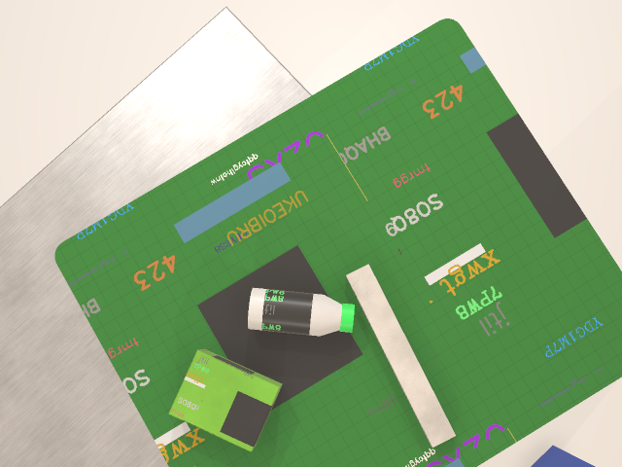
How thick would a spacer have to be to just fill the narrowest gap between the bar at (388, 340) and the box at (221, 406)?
11.3 cm
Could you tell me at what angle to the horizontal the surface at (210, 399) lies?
0 deg
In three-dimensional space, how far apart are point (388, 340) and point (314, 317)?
8.6 cm
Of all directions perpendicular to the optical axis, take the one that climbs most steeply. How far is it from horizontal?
7 deg
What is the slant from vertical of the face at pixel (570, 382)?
90 deg
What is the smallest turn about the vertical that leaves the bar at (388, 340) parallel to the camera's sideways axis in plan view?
64 deg
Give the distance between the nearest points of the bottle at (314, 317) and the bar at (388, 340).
0.7 cm
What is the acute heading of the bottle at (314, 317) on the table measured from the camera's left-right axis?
6 deg
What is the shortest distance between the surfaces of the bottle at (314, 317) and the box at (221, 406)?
4.0 cm
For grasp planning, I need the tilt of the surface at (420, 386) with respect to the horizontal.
0 deg
